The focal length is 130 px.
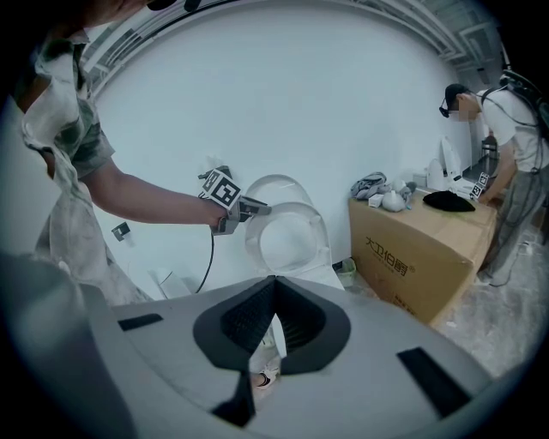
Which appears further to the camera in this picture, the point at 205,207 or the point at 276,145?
the point at 276,145

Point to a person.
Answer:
(506, 129)

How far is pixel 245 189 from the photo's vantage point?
0.858 metres

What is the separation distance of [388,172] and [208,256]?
1707 mm

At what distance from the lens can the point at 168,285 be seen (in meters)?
0.759

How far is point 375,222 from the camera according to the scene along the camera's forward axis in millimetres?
681

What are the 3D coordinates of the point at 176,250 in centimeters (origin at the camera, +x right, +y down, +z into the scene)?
(-86.4, 32.8, 95.4)

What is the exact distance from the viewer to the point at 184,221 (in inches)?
11.72

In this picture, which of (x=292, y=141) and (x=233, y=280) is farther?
(x=233, y=280)

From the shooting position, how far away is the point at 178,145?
0.721 meters

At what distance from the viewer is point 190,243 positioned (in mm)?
942

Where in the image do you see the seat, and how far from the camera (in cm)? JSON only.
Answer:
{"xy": [296, 241], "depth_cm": 71.0}

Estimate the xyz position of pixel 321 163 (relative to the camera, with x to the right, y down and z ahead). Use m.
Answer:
(0.323, -0.349, 0.838)

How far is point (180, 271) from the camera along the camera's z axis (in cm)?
102.1

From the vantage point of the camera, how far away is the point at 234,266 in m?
1.011

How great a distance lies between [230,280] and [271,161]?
1.053 meters

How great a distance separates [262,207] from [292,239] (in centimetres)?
38.9

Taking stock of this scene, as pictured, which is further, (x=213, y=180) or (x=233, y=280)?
(x=233, y=280)

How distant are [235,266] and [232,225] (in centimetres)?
80.8
